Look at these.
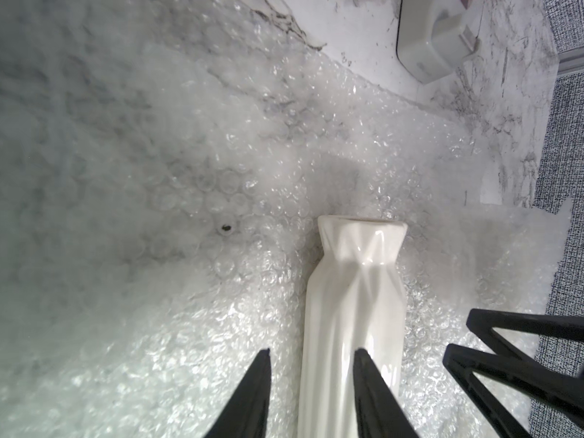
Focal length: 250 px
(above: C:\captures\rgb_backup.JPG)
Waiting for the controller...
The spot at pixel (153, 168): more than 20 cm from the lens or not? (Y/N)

N

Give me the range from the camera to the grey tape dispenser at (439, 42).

16.9 cm

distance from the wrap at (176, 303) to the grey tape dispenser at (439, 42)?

22.7 cm

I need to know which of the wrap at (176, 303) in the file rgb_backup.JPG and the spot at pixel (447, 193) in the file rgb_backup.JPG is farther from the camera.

the spot at pixel (447, 193) in the file rgb_backup.JPG

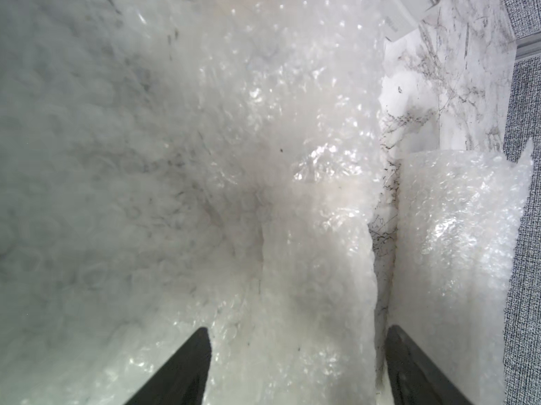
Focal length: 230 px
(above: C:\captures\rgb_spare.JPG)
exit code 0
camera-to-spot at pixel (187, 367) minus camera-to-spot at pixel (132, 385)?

-3.9 cm

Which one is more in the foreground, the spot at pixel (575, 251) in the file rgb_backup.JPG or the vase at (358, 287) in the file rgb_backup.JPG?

the vase at (358, 287) in the file rgb_backup.JPG

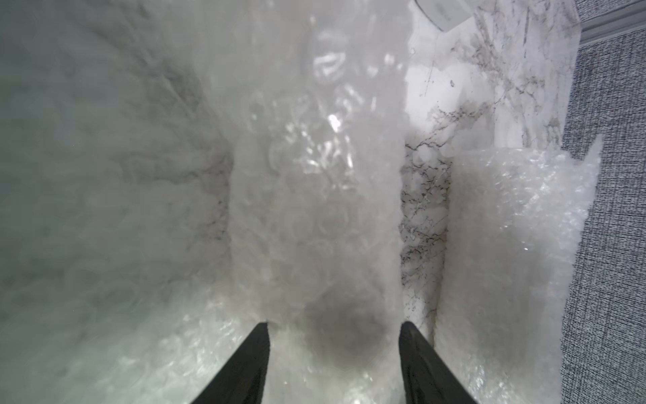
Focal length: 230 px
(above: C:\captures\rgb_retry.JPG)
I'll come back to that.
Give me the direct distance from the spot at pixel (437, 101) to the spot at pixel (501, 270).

14.5 cm

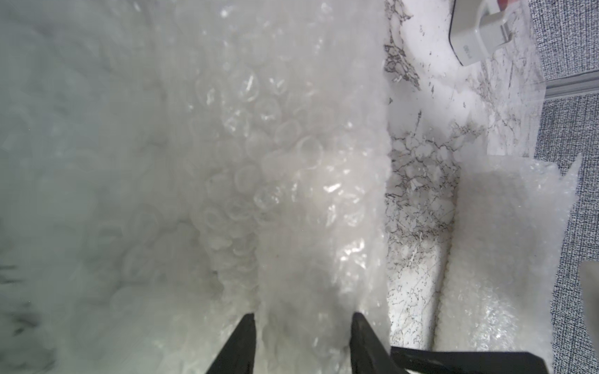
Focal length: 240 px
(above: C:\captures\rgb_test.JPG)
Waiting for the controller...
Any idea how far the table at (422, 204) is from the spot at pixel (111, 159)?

24.7 cm

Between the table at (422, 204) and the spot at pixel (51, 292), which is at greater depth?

the table at (422, 204)

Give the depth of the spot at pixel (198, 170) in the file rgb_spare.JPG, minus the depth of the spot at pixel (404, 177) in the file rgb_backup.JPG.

-8.5 cm

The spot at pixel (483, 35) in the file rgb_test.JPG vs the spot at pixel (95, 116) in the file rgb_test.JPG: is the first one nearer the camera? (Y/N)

N

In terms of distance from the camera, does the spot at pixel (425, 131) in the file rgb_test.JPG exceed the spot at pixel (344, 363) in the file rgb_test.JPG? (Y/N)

Y

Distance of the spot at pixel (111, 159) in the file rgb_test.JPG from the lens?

8.6 cm

